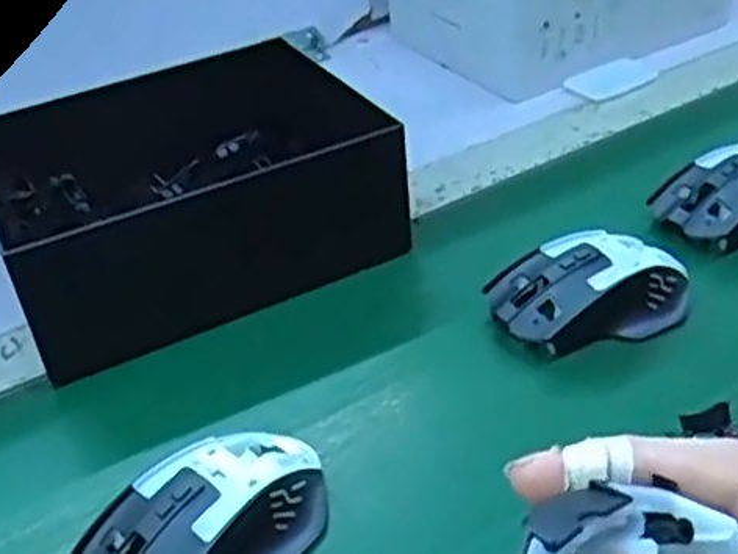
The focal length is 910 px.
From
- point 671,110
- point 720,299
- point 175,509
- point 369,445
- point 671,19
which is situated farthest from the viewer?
point 671,19

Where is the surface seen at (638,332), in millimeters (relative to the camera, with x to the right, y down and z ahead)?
(142, 29, 482)

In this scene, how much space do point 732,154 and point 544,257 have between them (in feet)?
0.502

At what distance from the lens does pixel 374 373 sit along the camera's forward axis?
47.7 centimetres

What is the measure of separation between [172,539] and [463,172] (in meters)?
0.364

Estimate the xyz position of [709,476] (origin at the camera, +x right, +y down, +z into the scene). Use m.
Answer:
(0.065, 0.038, 0.174)

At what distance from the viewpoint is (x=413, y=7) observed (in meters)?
0.797

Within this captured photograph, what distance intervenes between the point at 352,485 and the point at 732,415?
0.178 metres

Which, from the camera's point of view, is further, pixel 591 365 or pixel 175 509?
pixel 591 365

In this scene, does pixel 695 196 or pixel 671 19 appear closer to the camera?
pixel 695 196

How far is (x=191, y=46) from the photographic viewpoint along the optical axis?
0.921m

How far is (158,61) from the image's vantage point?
921mm

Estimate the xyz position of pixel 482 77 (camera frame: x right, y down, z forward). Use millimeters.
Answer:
(94, -165, 753)

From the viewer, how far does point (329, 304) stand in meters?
0.538

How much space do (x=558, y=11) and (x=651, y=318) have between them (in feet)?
1.014

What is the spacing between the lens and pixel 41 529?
0.418 m

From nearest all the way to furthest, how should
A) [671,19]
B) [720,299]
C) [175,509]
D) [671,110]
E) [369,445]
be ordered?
[175,509] < [369,445] < [720,299] < [671,110] < [671,19]

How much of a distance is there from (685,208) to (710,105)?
194 millimetres

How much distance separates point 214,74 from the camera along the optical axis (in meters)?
0.646

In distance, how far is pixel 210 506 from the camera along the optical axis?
373 mm

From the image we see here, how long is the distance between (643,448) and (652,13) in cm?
64.8

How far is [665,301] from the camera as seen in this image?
19.25 inches

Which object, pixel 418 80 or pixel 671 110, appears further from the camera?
pixel 418 80
